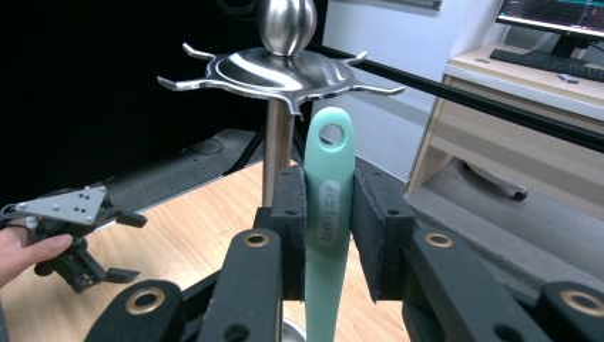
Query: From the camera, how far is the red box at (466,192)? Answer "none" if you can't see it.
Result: none
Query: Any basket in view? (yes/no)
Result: No.
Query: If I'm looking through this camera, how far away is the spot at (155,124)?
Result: 1.59 m.
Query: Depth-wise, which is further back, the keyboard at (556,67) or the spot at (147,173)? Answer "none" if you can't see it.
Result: The spot at (147,173).
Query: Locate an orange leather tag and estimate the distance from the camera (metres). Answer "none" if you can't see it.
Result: none
